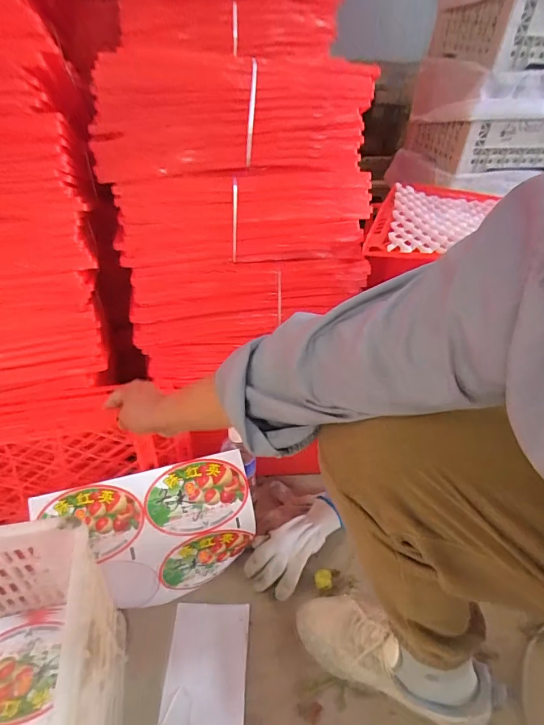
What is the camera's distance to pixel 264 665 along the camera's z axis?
2.101 feet

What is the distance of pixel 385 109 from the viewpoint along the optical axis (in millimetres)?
1968

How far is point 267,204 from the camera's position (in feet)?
2.300

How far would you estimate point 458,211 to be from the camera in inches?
35.14

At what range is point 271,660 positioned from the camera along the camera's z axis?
64.7cm

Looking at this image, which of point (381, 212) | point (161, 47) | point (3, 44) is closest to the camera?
point (3, 44)

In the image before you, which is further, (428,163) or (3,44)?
(428,163)

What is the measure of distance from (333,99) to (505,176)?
794 millimetres

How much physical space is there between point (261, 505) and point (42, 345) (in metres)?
0.513

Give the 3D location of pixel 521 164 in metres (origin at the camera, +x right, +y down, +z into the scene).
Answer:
(0.718, -0.571, 1.206)

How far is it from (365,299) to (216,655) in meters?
0.598

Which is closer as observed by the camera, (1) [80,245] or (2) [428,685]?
(2) [428,685]

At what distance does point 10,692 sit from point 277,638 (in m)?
0.369

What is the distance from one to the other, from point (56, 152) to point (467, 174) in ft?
3.472

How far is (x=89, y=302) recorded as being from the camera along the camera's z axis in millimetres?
694

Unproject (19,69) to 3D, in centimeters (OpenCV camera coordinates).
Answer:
(-32.7, -37.9, 54.1)

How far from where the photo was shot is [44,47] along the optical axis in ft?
1.788

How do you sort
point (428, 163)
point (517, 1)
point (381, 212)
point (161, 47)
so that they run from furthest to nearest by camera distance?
point (428, 163)
point (517, 1)
point (381, 212)
point (161, 47)

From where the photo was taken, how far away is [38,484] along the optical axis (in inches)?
27.12

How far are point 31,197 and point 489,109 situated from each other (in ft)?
3.606

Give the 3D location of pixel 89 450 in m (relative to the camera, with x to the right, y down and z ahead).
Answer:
(-0.303, 0.146, 0.696)

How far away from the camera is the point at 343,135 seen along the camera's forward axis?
0.681m

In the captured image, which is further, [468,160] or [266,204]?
[468,160]
